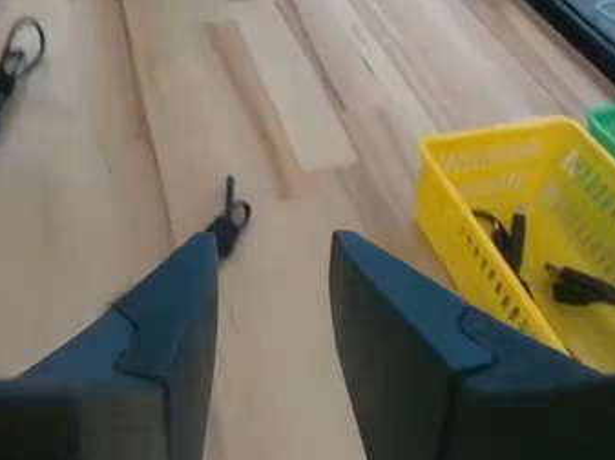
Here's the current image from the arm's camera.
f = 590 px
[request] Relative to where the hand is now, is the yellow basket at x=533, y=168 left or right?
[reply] Right
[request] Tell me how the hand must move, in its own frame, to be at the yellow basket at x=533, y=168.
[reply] Right by 18.8 cm, down by 8.5 cm and forward by 25.5 cm
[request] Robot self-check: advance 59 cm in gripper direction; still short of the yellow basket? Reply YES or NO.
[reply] NO
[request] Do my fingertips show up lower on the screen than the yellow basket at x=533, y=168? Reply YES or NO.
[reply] YES
